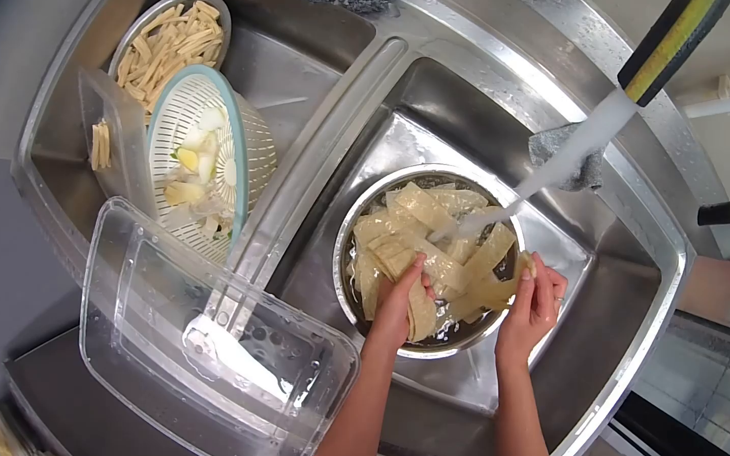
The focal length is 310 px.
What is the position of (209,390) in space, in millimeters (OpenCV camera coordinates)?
(-192, 189, 302)

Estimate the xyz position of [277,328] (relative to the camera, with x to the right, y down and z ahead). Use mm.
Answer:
(-94, 103, 304)

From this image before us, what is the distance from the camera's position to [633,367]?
325mm

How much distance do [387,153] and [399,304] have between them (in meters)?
0.240

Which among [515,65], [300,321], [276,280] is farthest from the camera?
[276,280]

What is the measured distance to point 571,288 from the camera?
547 millimetres

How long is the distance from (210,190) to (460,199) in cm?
39.3

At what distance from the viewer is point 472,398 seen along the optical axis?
1.713 ft

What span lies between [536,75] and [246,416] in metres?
0.533

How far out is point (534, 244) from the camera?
1.696 ft

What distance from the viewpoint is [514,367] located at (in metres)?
0.294

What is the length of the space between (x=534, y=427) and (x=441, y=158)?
41.5 centimetres

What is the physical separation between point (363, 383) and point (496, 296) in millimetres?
251

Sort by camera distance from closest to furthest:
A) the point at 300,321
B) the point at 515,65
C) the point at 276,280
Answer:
the point at 300,321, the point at 515,65, the point at 276,280

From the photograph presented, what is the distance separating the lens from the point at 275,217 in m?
0.300

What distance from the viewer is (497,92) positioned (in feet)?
0.980

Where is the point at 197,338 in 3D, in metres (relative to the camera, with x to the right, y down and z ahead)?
(-0.193, 0.121, 0.299)

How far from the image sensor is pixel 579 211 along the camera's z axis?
0.499 meters

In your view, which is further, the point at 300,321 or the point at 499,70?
the point at 499,70

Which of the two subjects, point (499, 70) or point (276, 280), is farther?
point (276, 280)

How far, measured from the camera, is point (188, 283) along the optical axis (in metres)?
0.294

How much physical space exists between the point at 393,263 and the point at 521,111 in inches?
9.64
